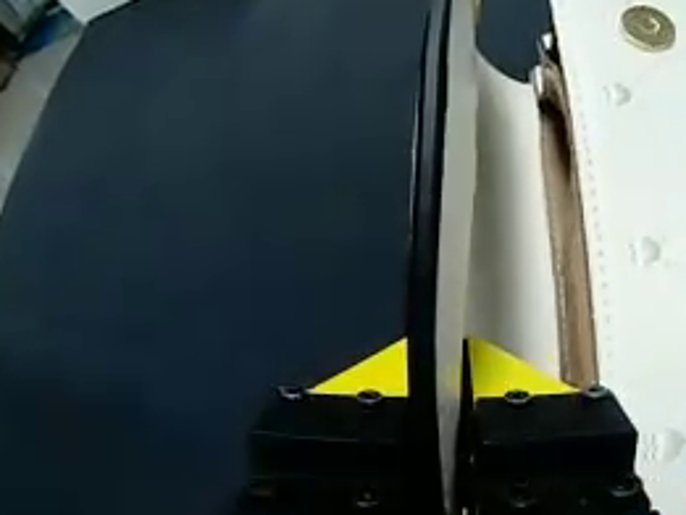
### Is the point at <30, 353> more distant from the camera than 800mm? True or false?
False

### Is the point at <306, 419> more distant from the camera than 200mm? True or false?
False

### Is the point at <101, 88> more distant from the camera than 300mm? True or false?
True

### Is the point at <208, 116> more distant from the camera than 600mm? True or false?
False

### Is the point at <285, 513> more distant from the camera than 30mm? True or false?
True

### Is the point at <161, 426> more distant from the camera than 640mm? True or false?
False

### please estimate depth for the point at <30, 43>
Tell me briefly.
The depth is 3049mm.

